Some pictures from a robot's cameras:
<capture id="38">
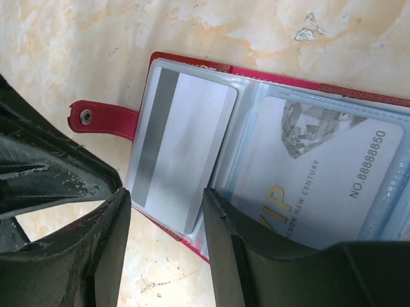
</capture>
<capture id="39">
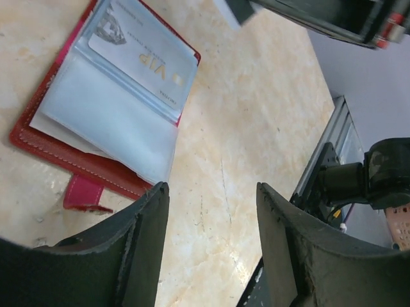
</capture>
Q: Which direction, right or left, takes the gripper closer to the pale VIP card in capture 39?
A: left
